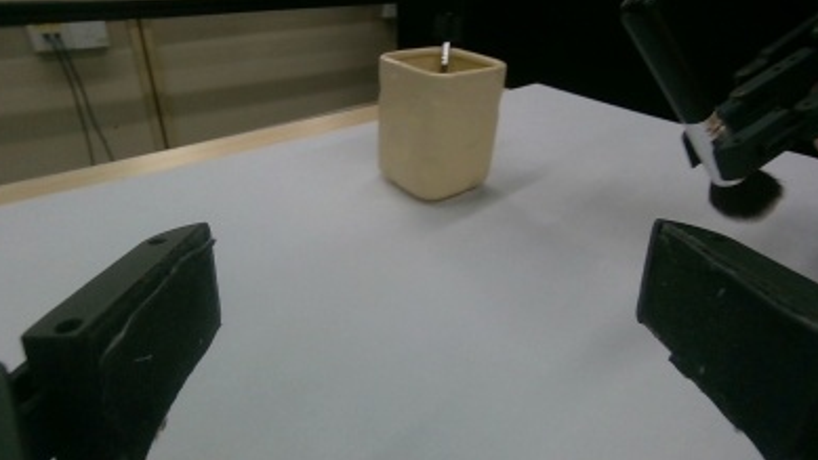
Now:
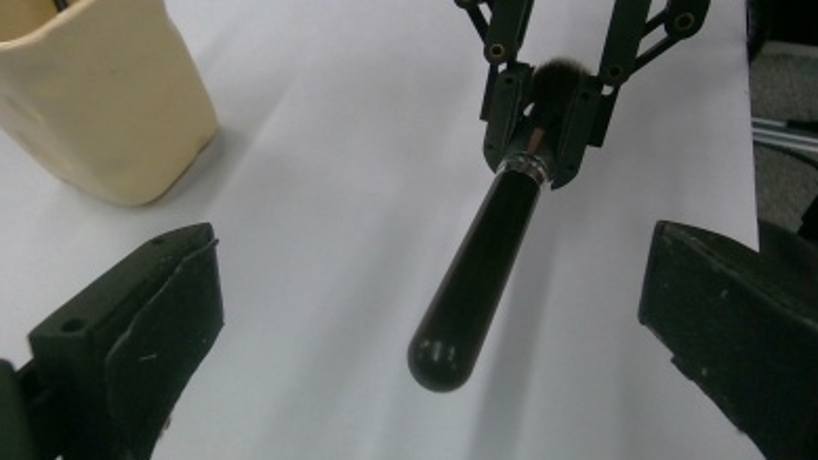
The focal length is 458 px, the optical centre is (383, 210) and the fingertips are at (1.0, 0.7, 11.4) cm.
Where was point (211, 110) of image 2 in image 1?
[489, 166]
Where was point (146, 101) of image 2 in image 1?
[467, 135]
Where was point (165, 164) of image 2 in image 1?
[451, 181]
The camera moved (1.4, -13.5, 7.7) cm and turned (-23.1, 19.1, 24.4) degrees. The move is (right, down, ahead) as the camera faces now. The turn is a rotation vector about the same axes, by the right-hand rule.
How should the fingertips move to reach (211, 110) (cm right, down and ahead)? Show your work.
Same point in image 1: (489, 166)
Lens distortion: small
Corrected for the turn = (489, 166) rotated by (23.1, -19.1, -24.4) degrees = (266, -46)
Shift in y = -46 - 110 = -156 px
Pixels from centre = -46 - 210 = -256 px
Depth = (focal length × move down - pixels from centre × move ahead) / shift = (458 × (-13.5) - (-256) × 7.7) / (-156) = (-6183 - (-1971.2)) / (-156) = -4211.8 / (-156) = 27.0 cm
Right of the camera = (x - centre x) × depth / focal length = (211 - 383) × 27.0 / 458 = -10.1 cm
Down from the camera = (y - centre y) × depth / focal length = (110 - 210) × 27.0 / 458 = -5.9 cm
From the fingertips = (right, down, depth) - fingertips = (-10.1, -5.9, 27.0) - (1.0, 0.7, 11.4) = (-11.1, -6.6, 15.6) cm
Is that point where the fingertips would close? no
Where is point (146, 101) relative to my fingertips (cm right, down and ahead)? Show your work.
Same point in image 1: (467, 135)
Lens distortion: small
Corrected for the turn = (467, 135) rotated by (23.1, -19.1, -24.4) degrees = (226, -78)
Shift in y = -78 - 101 = -179 px
Pixels from centre = -78 - 210 = -288 px
Depth = (focal length × move down - pixels from centre × move ahead) / shift = (458 × (-13.5) - (-288) × 7.7) / (-179) = (-6183 - (-2217.6)) / (-179) = -3965.4 / (-179) = 22.2 cm
Right of the camera ≈ -11.7 cm
Down from the camera ≈ -5.3 cm
From the fingertips = (right, down, depth) - fingertips = (-11.7, -5.3, 22.2) - (1.0, 0.7, 11.4) = (-12.7, -6.0, 10.8) cm
Is that point where the fingertips would close? no
